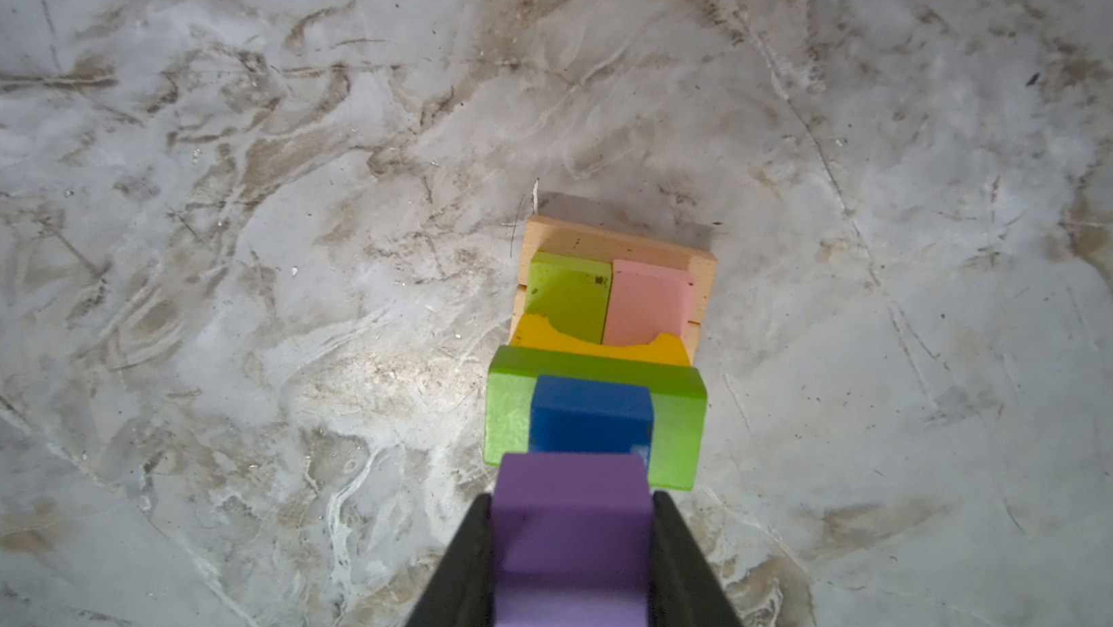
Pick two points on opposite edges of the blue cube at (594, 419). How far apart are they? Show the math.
Actual size ≈ 2.9 cm
Edges: (531, 412), (653, 427)
Size in pixels = √((653 − 531)² + (427 − 412)²) = 123 px
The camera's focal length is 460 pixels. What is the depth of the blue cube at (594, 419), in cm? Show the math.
Distance = focal length × actual size ÷ size in pixels = 460 × 2.9 ÷ 123 = 10.8 cm
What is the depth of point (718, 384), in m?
0.200
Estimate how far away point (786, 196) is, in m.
0.181
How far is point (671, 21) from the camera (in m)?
0.170
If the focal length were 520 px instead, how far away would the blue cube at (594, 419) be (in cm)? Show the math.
Distance = focal length × actual size ÷ size in pixels = 520 × 2.9 ÷ 123 = 12.3 cm
